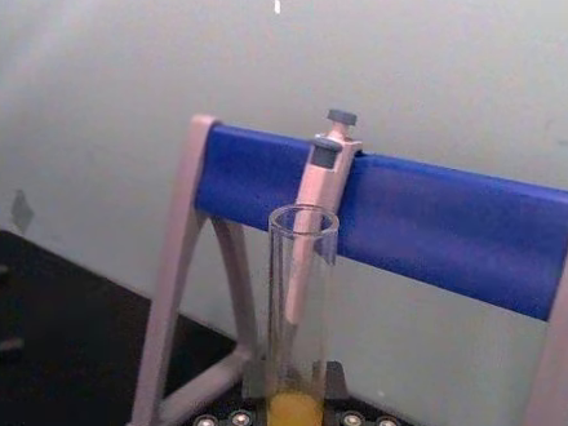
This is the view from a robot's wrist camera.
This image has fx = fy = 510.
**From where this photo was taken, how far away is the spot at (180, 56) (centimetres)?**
Roughly 53.8 centimeters

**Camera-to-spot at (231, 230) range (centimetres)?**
Roughly 44.8 centimeters

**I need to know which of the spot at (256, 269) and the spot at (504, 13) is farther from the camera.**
The spot at (256, 269)

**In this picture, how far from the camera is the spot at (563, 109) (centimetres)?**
Roughly 35.2 centimeters

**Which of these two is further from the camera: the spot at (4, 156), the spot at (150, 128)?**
The spot at (4, 156)

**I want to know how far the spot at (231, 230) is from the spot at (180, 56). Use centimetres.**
Roughly 21.3 centimeters

